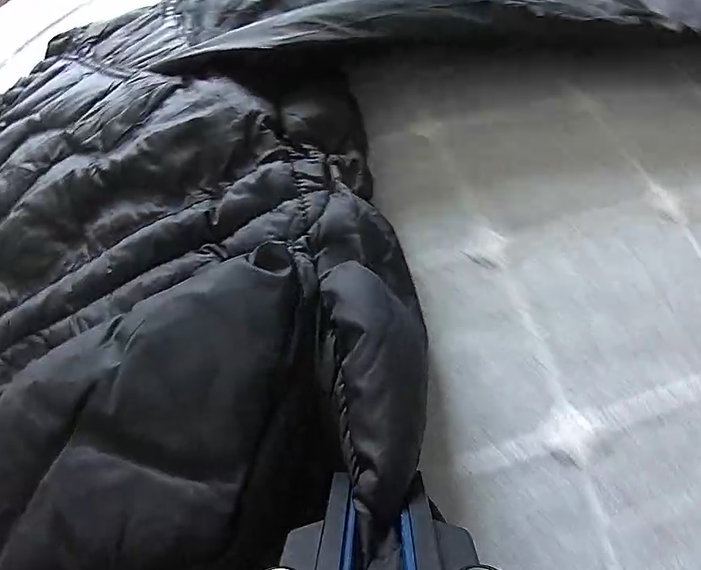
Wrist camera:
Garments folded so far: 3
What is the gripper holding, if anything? The gripper is pinching the edge of a black puffy jacket.
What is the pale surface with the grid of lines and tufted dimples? Probably a mattress or padded cover
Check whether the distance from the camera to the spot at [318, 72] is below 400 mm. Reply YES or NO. YES
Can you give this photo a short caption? Gripper tugging at dark quilted clothing
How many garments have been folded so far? So far, 3 garments have been folded.
